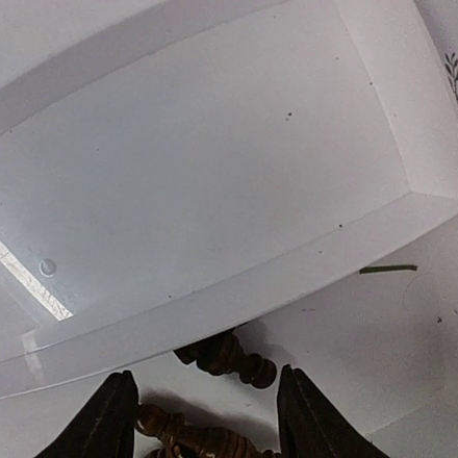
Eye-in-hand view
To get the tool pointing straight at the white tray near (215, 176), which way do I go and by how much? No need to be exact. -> Right by 0 inches, then up by 2 inches.
